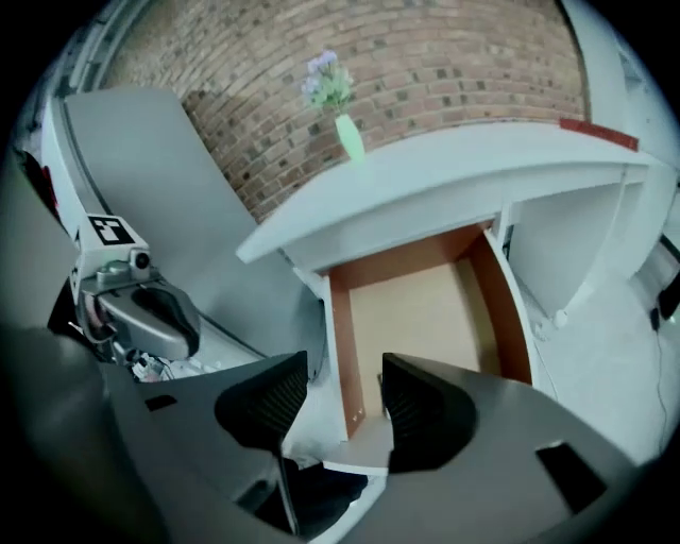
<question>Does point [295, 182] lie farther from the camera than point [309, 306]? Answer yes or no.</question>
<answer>No.</answer>
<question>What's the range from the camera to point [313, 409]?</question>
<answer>73.7 centimetres.</answer>
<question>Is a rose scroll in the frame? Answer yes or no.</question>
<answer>No.</answer>
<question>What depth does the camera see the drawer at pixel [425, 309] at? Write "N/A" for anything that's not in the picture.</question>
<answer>31.5 centimetres.</answer>
